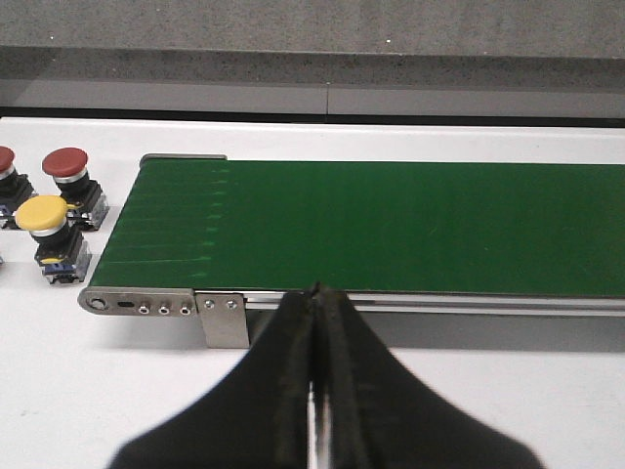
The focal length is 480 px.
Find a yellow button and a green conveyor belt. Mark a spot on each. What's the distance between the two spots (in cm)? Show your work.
Yellow button: at (42, 212), depth ≈ 38.0 cm
Green conveyor belt: at (205, 224), depth ≈ 38.0 cm
Difference across the image ≈ 12.8 cm
Depth difference = 38.0 - 38.0 = 0.0 cm
Distance = sqrt(difference across the image^2 + depth difference^2) = sqrt(12.8^2 + 0.0^2) = 12.8 cm
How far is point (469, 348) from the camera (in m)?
0.379
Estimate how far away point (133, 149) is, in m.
0.562
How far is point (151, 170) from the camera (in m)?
0.429
